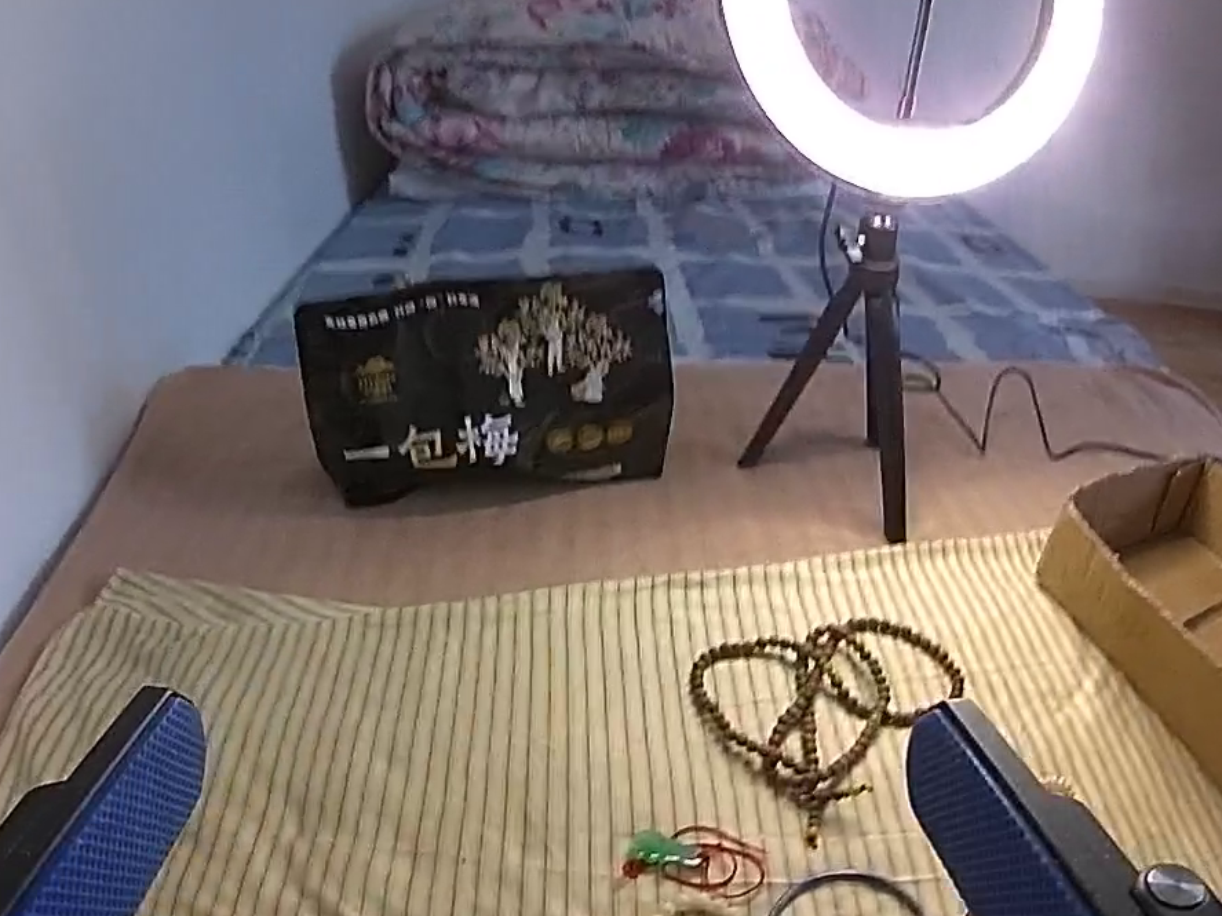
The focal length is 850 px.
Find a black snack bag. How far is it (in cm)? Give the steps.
Position in the image: (481, 383)
Endpoints: (305, 404), (671, 367)
Span in pixels = sqrt((671 - 305)**2 + (404 - 367)**2) = 368 px
Actual span ~ 23.5 cm
Depth = focal length * actual span / span in pixels = 850 * 23.5 / 368 = 54.3 cm
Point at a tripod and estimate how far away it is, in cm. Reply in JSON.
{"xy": [882, 336], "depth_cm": 49.4}
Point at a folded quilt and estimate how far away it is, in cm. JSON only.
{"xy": [557, 69], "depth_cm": 114.2}
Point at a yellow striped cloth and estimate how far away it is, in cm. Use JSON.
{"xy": [407, 761], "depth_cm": 37.9}
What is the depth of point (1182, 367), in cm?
144.9
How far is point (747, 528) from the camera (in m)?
0.531
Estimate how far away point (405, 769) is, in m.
0.375
